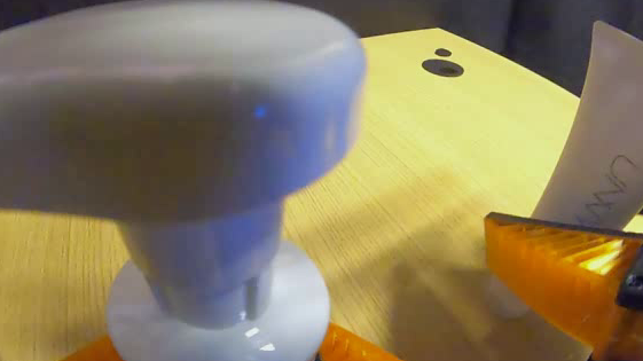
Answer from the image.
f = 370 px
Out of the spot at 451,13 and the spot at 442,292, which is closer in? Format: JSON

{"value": "spot at 442,292"}

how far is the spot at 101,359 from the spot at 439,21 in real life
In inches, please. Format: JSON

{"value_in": 24.8}

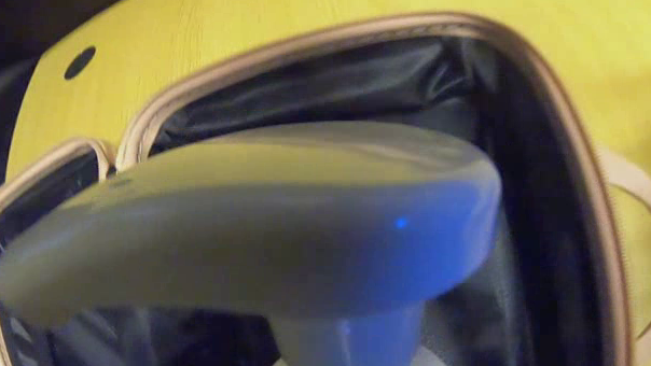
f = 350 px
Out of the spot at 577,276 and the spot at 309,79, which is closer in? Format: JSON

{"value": "spot at 577,276"}

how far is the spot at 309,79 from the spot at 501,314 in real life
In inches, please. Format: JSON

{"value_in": 7.5}

